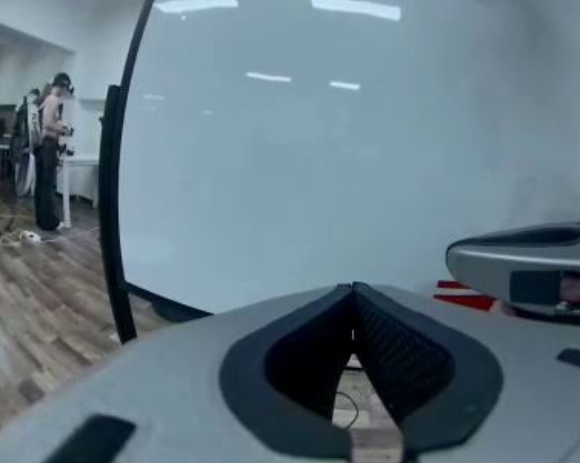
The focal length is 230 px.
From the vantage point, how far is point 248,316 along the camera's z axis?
3.47 inches

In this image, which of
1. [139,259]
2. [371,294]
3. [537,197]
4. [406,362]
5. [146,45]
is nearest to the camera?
[406,362]

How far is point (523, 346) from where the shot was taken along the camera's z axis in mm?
44

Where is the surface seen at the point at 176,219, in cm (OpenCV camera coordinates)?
(-16.1, -1.2, 32.9)

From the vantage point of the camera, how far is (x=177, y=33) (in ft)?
0.819

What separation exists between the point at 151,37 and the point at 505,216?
0.570m

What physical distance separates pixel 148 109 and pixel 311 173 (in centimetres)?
25.7

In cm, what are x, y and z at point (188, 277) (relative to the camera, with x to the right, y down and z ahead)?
(-15.0, 7.1, 35.4)

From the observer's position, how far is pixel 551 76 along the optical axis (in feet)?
0.461

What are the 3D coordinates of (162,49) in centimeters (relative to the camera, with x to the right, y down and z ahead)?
(-20.2, -24.4, 26.2)

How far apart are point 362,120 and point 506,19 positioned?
264 mm

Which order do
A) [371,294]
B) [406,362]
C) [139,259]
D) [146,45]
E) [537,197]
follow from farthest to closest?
[139,259] → [146,45] → [537,197] → [371,294] → [406,362]

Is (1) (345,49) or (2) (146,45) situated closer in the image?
(1) (345,49)

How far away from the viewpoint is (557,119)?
0.159 metres

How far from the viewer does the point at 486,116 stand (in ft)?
0.625

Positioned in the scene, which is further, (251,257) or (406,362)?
(251,257)

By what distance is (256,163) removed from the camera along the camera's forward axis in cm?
27.7

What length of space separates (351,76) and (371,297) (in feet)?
0.784

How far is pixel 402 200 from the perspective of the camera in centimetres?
24.9

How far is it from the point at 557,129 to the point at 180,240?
22.00 inches

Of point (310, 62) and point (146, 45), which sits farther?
point (146, 45)

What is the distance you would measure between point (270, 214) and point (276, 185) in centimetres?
3.7

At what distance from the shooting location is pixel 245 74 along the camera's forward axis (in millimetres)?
247
